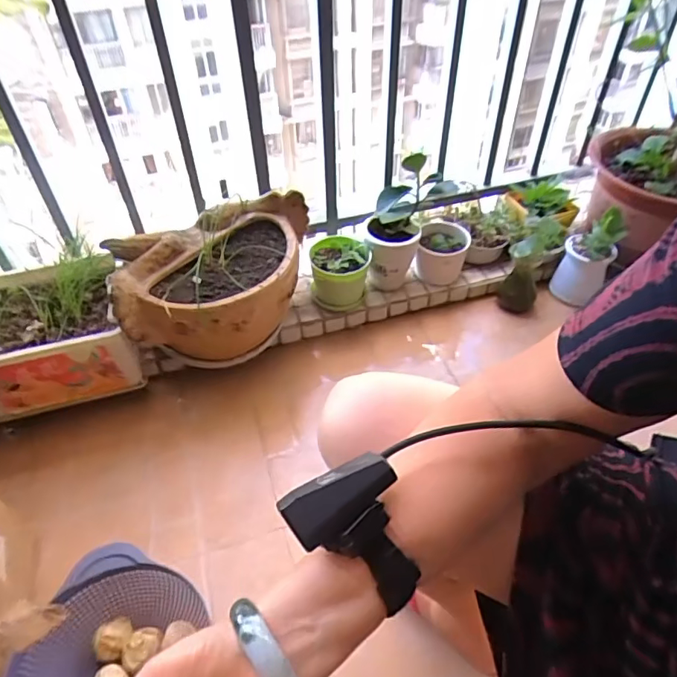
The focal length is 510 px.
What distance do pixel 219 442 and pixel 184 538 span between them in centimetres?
19.0

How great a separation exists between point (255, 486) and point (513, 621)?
1.814 feet

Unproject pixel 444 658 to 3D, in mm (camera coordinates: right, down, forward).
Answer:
(145, 438, 696)

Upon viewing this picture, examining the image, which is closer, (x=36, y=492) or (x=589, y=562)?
(x=589, y=562)

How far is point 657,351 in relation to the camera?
262 millimetres

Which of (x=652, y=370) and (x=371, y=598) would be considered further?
(x=371, y=598)

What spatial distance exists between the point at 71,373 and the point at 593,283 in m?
1.11

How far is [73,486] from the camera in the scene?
0.87 metres

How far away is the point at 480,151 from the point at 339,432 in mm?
935

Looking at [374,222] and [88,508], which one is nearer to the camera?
[88,508]

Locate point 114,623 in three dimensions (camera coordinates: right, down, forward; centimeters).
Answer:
(-29.7, 37.8, 67.5)

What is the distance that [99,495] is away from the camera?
85.2 centimetres

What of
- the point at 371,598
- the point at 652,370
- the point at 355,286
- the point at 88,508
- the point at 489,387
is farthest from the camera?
the point at 355,286

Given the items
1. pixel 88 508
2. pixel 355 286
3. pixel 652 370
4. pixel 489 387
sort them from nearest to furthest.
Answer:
pixel 652 370 < pixel 489 387 < pixel 88 508 < pixel 355 286

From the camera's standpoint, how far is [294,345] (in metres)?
1.09

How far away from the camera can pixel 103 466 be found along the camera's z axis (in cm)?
90.4

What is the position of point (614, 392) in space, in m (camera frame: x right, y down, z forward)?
(0.156, 0.031, 0.289)

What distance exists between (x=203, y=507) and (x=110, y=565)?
0.601ft

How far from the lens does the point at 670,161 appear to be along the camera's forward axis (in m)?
1.10

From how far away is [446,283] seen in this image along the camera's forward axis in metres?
1.19

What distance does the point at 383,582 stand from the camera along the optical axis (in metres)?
0.31

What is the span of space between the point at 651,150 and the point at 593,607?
110.1cm

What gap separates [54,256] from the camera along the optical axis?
0.96 m
